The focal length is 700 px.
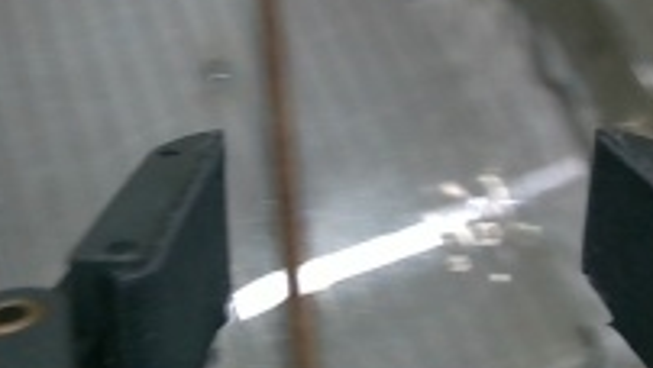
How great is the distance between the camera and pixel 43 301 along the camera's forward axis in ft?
0.226

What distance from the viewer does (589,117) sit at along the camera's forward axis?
0.770 ft

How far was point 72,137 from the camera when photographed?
20.8 centimetres

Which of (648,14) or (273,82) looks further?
(648,14)

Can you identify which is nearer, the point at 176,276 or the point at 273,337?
the point at 176,276

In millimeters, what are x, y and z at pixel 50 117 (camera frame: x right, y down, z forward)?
(-82, -20, 210)

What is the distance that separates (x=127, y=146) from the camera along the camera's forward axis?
20.9cm

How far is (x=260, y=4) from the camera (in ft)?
0.773

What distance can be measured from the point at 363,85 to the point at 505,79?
0.168 ft

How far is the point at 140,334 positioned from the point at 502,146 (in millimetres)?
177

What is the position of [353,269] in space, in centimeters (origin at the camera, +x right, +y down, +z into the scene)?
(0.8, 2.4, 20.2)

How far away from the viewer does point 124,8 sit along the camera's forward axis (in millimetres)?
229

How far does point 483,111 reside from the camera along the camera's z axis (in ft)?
0.756

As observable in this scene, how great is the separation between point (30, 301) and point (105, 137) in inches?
5.81

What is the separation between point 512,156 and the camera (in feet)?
0.740

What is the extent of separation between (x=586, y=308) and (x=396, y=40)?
0.105 metres

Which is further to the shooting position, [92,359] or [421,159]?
[421,159]

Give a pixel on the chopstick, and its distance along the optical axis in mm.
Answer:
(279, 150), 214 mm
